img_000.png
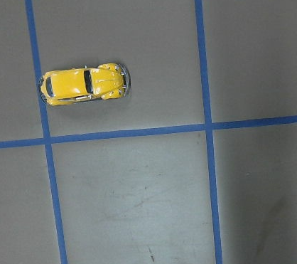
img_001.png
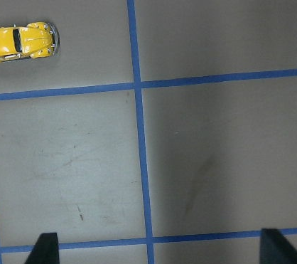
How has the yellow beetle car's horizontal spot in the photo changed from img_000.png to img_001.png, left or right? left
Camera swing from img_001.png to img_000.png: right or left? left
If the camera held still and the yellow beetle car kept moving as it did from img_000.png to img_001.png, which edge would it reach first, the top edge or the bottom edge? the top edge
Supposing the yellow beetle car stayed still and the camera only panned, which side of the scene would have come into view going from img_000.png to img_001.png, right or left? right
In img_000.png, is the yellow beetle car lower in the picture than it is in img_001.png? yes
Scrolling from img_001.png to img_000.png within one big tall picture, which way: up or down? up
